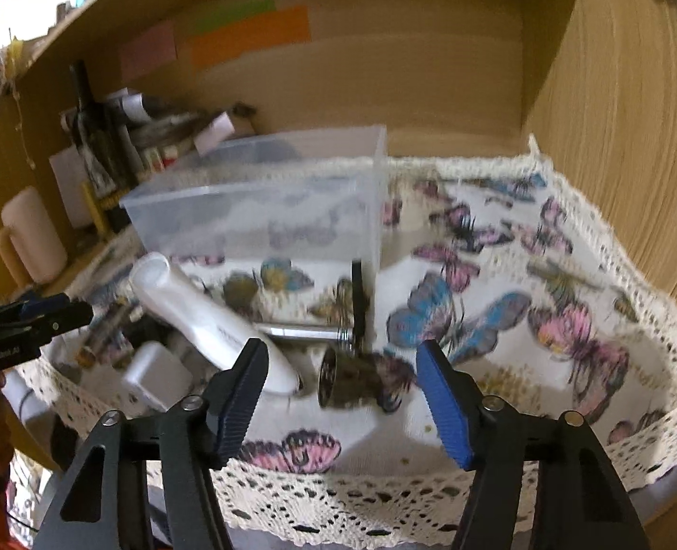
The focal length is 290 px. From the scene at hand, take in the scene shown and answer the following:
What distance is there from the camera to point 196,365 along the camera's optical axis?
173 millimetres

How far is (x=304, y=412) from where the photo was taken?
145 mm

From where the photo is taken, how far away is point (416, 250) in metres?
0.237

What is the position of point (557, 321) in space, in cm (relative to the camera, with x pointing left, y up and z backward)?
(-14.3, -3.1, -15.1)

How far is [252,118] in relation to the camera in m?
0.422

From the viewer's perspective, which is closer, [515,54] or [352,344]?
[352,344]

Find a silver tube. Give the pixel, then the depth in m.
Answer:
(301, 332), 0.177 m

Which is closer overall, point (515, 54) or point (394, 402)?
point (394, 402)

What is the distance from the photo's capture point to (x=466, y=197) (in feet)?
0.988

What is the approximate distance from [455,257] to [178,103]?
515 millimetres

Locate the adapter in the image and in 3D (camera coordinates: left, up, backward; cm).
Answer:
(156,377), at (10.1, -5.7, -13.3)

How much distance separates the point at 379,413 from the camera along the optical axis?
139 mm

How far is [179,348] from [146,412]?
5.5 cm

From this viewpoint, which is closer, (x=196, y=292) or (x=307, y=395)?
(x=307, y=395)

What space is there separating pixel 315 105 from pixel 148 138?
0.262m

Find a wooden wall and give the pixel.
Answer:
(635, 148)

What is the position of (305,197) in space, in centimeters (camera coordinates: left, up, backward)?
(2.3, 5.4, -20.0)

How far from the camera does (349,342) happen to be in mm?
169

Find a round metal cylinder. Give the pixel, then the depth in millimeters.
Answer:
[349, 380], 142 millimeters

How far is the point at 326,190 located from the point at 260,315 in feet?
0.324

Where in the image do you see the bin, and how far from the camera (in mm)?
(263, 206), 211 mm

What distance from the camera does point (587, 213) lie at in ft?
0.690
